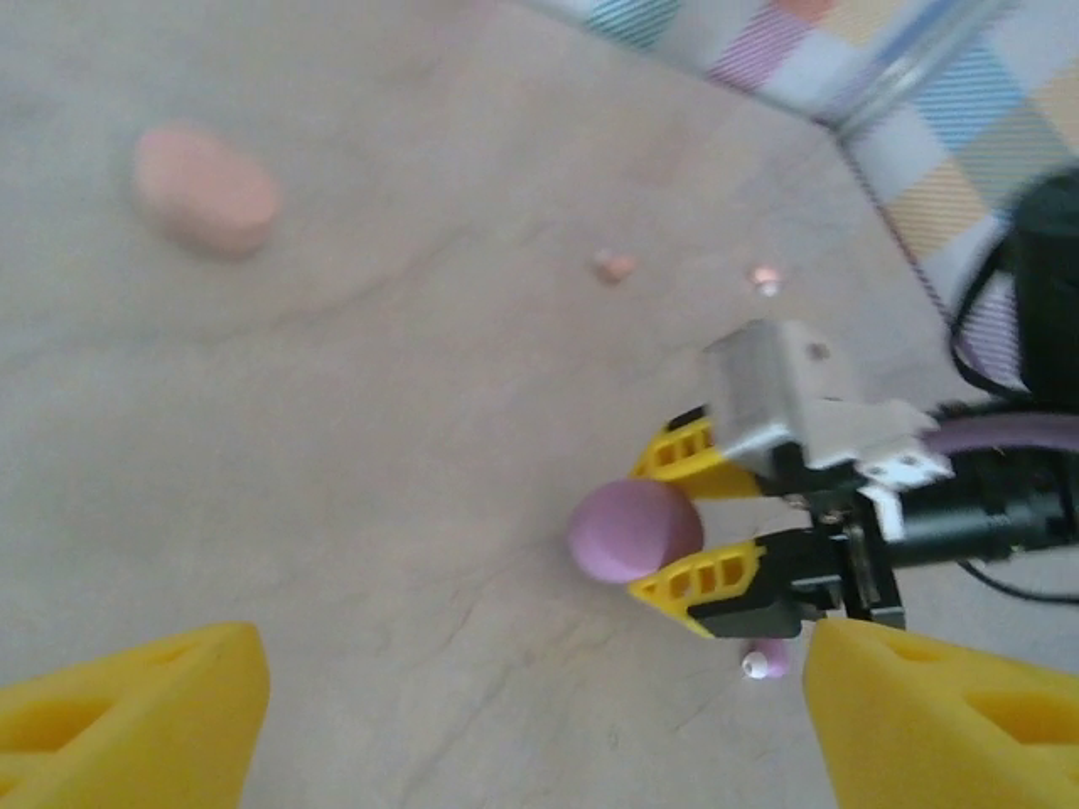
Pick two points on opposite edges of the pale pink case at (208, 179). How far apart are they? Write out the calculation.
Real size ≈ 4.7 cm
Edge pixels: (171, 238), (230, 147)
Size in the image = √((230 − 171)² + (238 − 147)²) = 108 px
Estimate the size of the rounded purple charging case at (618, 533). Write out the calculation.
Real size ≈ 5.6 cm
Edge pixels: (572, 557), (688, 499)
Size in the image = √((688 − 572)² + (557 − 499)²) = 130 px
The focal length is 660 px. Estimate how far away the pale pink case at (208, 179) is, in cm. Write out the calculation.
Depth = focal length × real size ÷ size in the image = 660 × 4.7 ÷ 108 = 28.7 cm
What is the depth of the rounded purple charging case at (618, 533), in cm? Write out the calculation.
Depth = focal length × real size ÷ size in the image = 660 × 5.6 ÷ 130 = 28.4 cm
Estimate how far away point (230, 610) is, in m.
0.224
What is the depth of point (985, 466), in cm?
22.1
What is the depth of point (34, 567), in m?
0.202
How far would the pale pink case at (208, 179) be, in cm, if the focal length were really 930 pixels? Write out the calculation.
Depth = focal length × real size ÷ size in the image = 930 × 4.7 ÷ 108 = 40.5 cm
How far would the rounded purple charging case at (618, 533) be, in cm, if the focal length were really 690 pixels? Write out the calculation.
Depth = focal length × real size ÷ size in the image = 690 × 5.6 ÷ 130 = 29.7 cm
